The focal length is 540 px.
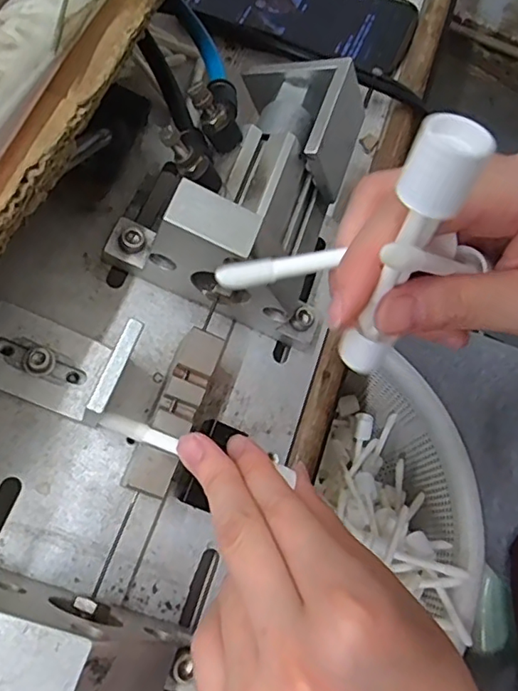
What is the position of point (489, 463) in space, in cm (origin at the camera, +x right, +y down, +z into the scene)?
(18.4, 9.4, 43.8)

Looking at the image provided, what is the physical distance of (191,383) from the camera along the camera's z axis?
228mm

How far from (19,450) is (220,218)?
128 mm

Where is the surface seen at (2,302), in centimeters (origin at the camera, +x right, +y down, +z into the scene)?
(-11.1, -1.9, 23.6)

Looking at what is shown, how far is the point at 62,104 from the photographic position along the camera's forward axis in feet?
0.613

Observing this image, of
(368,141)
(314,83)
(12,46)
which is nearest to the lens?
(12,46)

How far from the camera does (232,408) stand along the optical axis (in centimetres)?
26.6

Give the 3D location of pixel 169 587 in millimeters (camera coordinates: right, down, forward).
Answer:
(-38, 103, 240)

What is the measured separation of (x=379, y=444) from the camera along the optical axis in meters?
0.540

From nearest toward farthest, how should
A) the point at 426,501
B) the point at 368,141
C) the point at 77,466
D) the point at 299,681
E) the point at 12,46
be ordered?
the point at 299,681, the point at 12,46, the point at 77,466, the point at 368,141, the point at 426,501

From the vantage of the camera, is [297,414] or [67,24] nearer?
[67,24]

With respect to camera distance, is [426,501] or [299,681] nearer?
[299,681]

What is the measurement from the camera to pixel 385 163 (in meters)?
0.343

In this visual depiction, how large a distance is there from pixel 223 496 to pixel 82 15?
17.7 cm

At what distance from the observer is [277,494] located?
0.637 feet

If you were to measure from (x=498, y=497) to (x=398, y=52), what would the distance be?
0.343 meters

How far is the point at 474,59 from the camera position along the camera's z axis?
1391 millimetres

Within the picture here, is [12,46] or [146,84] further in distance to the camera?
[146,84]

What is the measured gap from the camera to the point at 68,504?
0.234 m

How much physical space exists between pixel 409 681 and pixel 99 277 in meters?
0.200

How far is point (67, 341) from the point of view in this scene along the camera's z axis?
0.241 m

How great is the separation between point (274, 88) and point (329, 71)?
0.031 m

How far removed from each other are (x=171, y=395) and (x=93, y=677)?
97 mm
